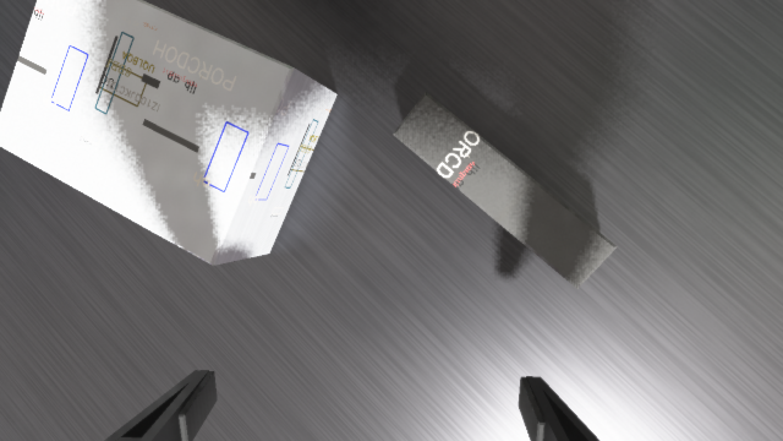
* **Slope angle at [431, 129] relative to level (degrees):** 0
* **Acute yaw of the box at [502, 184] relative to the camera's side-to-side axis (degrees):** 40
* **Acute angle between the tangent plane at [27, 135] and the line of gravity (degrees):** 90
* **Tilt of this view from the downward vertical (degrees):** 14
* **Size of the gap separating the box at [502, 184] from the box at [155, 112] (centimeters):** 3.1
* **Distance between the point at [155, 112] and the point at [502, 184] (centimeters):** 10.8
